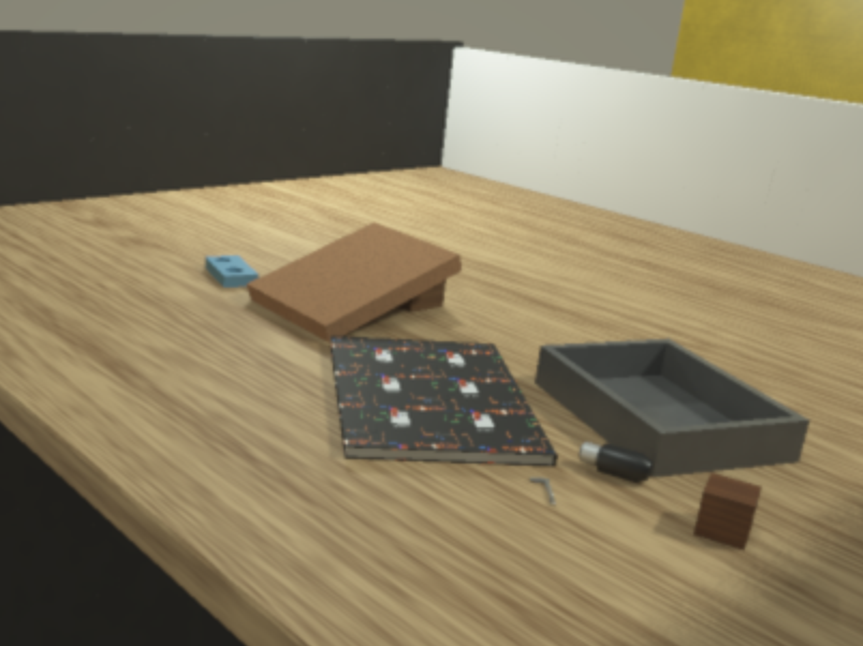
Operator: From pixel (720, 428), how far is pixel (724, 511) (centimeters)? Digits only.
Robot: 9.6
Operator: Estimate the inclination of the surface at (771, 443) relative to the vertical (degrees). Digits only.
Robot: 0
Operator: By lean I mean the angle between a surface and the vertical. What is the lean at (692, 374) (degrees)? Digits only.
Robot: 1
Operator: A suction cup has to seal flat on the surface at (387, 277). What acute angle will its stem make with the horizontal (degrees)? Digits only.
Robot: 73
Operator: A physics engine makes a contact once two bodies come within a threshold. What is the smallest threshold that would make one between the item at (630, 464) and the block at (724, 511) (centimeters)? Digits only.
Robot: 4.0
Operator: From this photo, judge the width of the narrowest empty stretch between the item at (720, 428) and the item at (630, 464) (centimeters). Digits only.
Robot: 0.5
